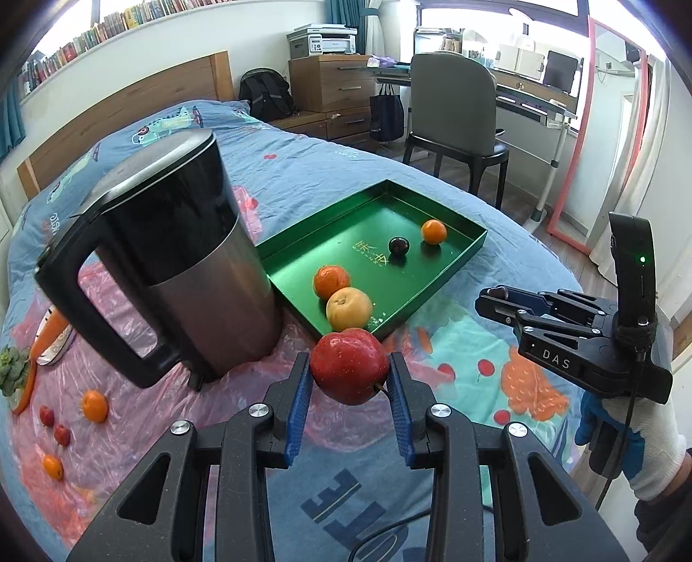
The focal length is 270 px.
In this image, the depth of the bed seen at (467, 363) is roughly 26.9 centimetres.
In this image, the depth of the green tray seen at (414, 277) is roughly 35.5 centimetres.
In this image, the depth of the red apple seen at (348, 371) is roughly 10.0 centimetres.
